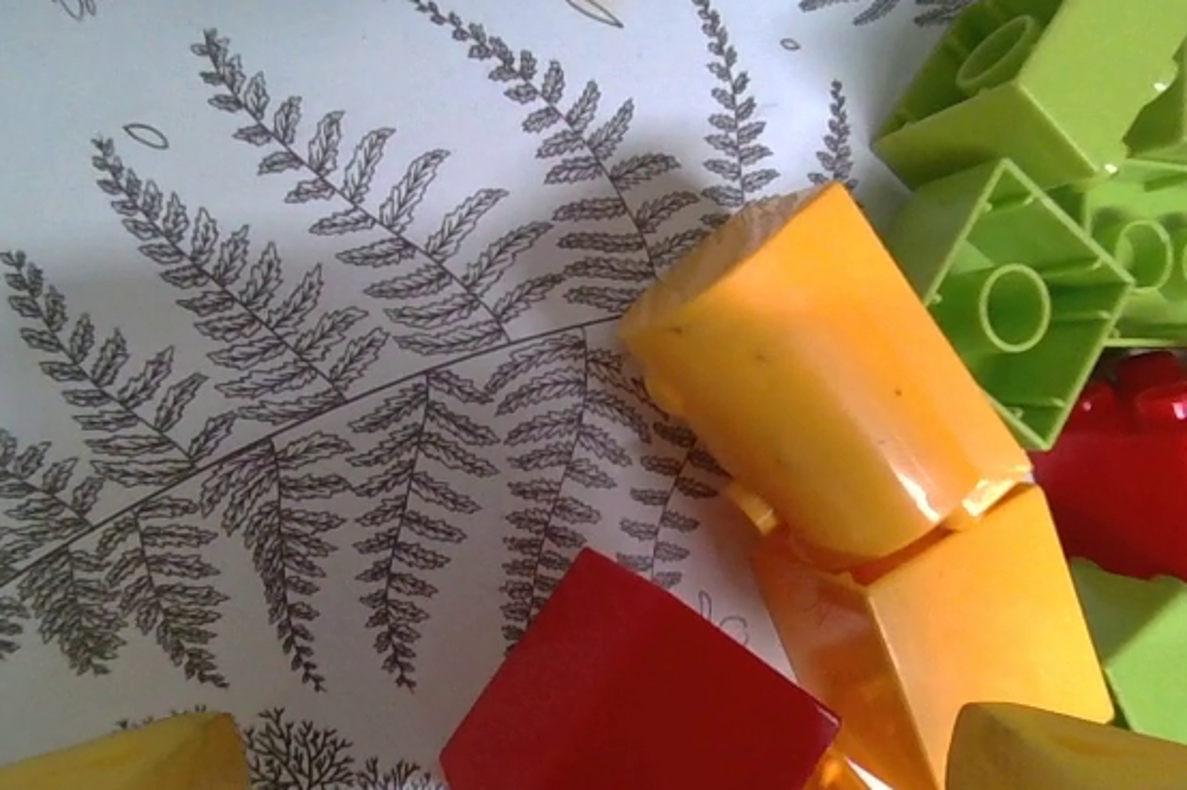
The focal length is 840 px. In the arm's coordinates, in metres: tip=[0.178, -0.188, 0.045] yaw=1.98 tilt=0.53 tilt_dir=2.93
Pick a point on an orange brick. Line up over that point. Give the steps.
Orange brick: at (810, 375)
Spot straight below the gripper: (587, 734)
Gap right in the picture ≈ 0.028 m
Gap up in the picture ≈ 0.042 m
Picture right, in the arm's axes = (cos(yaw), sin(yaw)) = (cos(1.98), sin(1.98)) = (-0.398, 0.917)
Picture up, in the arm's axes = (-sin(yaw), cos(yaw)) = (-0.917, -0.398)
Move = gap right · picture right + gap up · picture up = 0.028 · (-0.398, 0.917) + 0.042 · (-0.917, -0.398) = (-0.050, 0.009) m
Target = tip + move = (0.178, -0.188) + (-0.050, 0.009) = (0.128, -0.179) m
Length of the move = √((-0.050)² + 0.009²) = 0.051 m
Lined up before moving (within 0.02 m)? 0.051 ≥ 0.02, so no
